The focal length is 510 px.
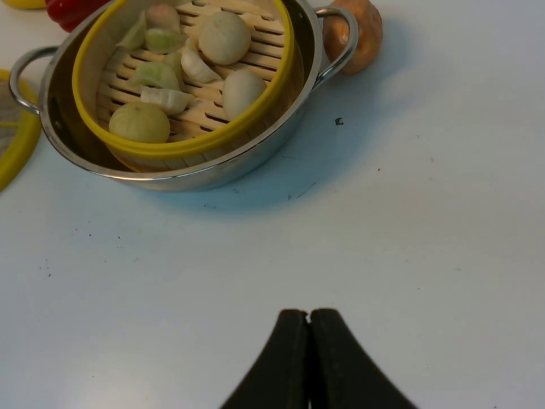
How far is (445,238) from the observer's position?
42.6 cm

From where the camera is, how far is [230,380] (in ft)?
1.333

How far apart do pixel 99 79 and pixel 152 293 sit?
21.4cm

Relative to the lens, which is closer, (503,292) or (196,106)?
(503,292)

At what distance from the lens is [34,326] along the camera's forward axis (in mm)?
466

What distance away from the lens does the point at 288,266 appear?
44.2cm

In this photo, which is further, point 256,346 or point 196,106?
point 196,106

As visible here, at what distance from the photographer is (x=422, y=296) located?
1.335ft

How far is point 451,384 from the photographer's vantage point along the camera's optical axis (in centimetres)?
37.2

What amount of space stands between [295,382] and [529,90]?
0.482 meters

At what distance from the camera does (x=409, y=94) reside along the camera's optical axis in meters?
0.505

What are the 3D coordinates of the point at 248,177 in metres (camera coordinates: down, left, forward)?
(-0.026, 0.023, 0.495)

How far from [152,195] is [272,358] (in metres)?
0.434

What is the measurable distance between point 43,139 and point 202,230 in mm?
227

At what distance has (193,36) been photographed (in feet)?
1.684

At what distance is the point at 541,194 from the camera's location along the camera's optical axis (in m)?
0.428

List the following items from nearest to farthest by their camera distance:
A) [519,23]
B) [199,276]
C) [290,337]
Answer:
[290,337] < [199,276] < [519,23]

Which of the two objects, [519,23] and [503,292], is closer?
[503,292]

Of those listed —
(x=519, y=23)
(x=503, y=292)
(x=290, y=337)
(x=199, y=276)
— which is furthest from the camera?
(x=519, y=23)

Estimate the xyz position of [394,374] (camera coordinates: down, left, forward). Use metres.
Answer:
(0.128, -0.092, 0.383)

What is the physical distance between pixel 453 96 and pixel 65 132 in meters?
0.368

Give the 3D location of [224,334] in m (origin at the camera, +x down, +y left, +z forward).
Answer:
(0.107, 0.040, 0.425)

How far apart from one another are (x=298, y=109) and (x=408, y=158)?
0.379 feet
